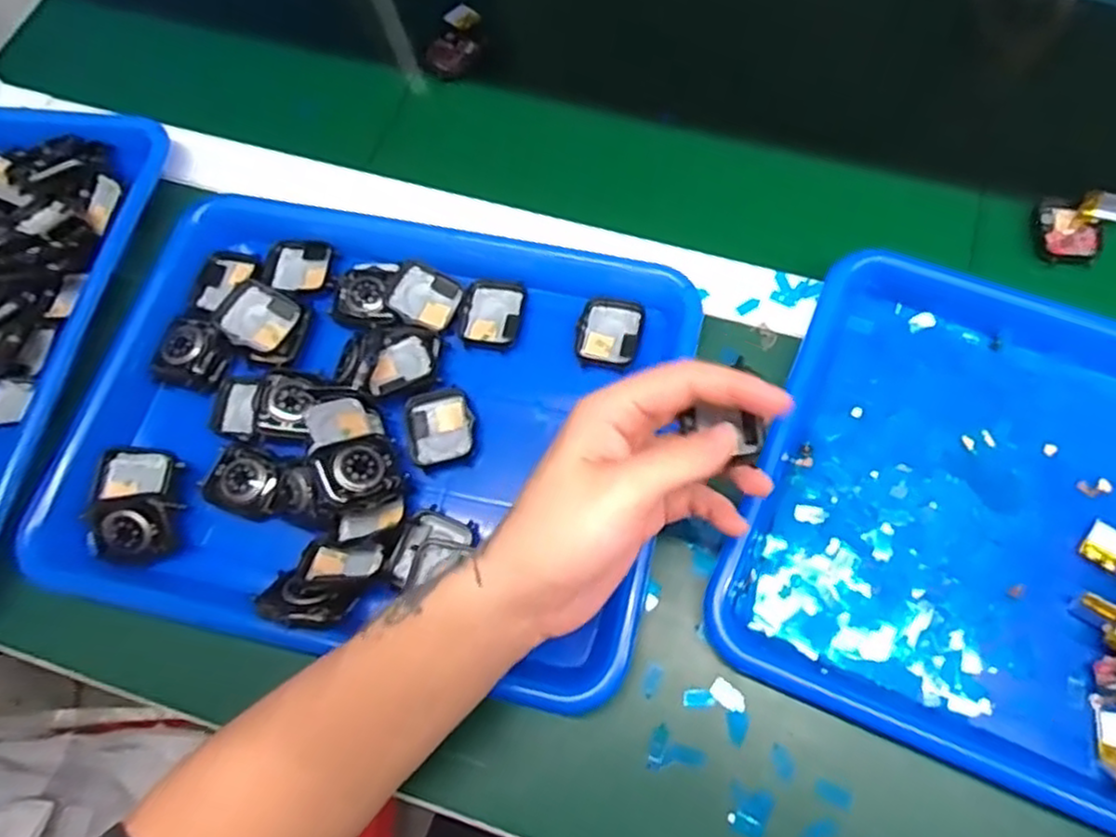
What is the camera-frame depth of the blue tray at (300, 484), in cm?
41.6
